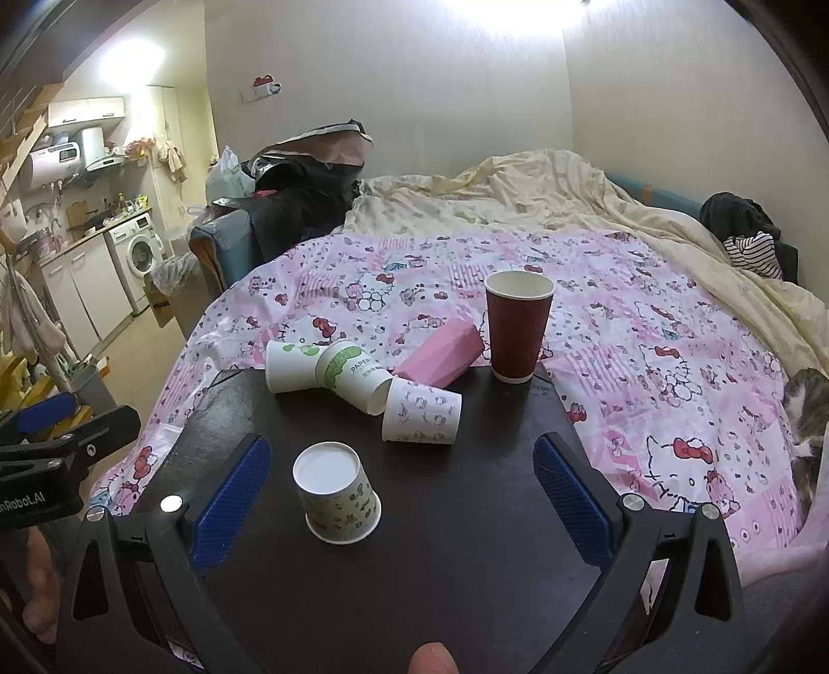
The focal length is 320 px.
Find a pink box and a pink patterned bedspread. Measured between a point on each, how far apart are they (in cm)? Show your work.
Pink box: pixel (453, 347), depth ≈ 38.7 cm
Pink patterned bedspread: pixel (672, 394), depth ≈ 31.3 cm
Difference in the image plane ≈ 31.1 cm
Depth difference = 38.7 − 31.3 = 7.4 cm
Straight-line distance = √(difference in the image plane² + depth difference²) = √(31.1² + 7.4²) = 32.0 cm
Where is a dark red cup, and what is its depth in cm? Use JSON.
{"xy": [519, 298], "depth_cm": 32.8}
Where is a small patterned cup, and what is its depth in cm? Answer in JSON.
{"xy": [341, 504], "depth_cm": 21.3}
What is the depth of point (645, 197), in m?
0.896
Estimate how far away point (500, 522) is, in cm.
24.3
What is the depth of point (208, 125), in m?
2.472
